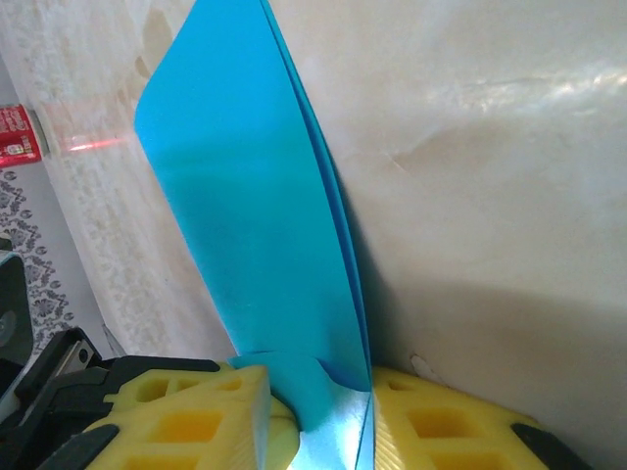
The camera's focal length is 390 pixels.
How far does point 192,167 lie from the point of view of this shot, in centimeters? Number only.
12.6
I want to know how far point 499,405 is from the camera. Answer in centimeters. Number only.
6.9
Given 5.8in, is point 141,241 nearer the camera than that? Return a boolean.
False
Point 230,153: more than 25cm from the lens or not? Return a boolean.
False
